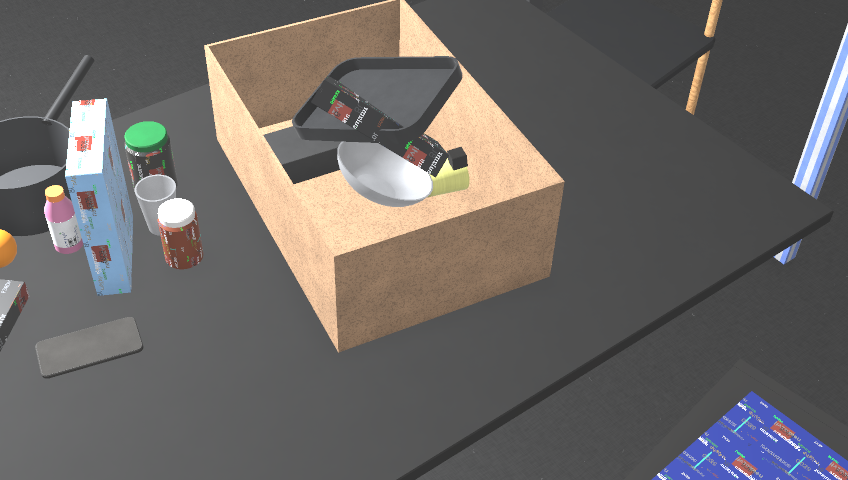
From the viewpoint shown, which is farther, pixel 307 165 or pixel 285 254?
pixel 307 165

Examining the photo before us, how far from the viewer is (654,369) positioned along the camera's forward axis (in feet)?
9.352

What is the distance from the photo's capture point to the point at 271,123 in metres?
2.157

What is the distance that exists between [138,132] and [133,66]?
1934 mm

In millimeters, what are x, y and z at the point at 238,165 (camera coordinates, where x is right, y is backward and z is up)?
(-346, -2018, 139)

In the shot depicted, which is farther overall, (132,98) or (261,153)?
(132,98)

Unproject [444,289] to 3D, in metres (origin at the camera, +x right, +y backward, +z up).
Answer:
(0.034, -1.770, -0.081)

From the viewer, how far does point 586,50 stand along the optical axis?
2.381 meters

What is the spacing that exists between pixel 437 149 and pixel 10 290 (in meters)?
0.739

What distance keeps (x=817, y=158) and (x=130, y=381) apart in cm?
196.0

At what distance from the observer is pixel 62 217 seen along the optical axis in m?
1.835

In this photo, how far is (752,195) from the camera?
2050mm

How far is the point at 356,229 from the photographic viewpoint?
1951 mm

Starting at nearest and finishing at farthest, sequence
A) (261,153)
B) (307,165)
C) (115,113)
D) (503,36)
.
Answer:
(261,153), (307,165), (503,36), (115,113)

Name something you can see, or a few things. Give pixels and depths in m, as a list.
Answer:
- bowl (382, 174): 1.959 m
- jar (149, 151): 1.916 m

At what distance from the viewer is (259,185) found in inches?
75.08

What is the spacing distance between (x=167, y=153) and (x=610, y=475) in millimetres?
1342

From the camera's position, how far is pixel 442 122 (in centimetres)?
209.7
